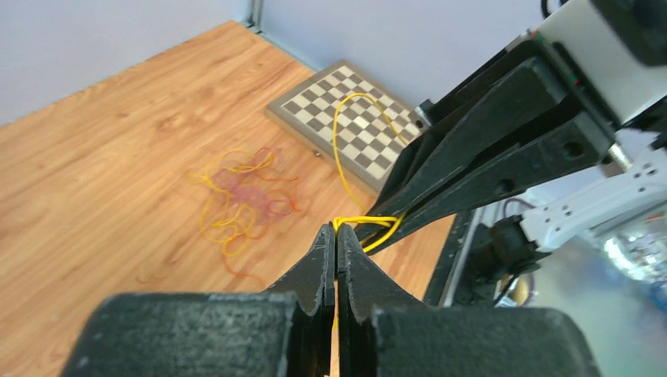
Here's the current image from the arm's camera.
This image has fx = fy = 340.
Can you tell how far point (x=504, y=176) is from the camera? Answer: 161 mm
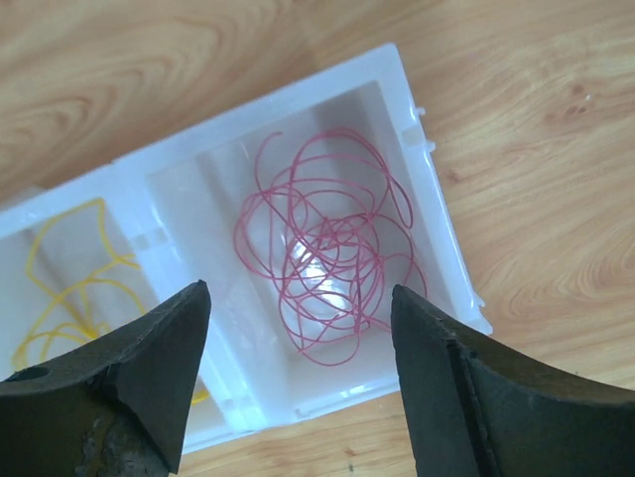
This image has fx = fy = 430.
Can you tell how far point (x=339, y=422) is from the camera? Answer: 304 mm
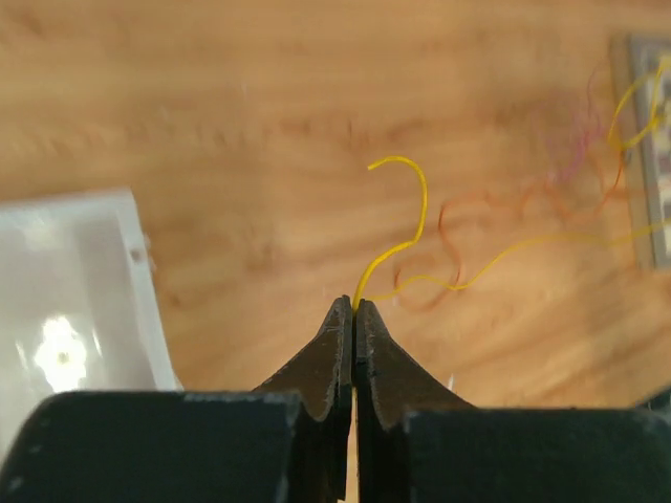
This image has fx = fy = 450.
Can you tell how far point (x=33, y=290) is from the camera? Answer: 303 mm
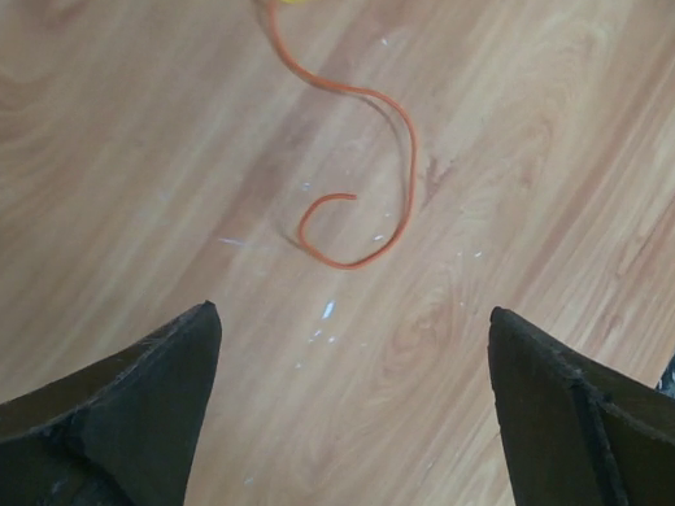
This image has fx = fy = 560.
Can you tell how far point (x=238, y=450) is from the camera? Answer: 238 mm
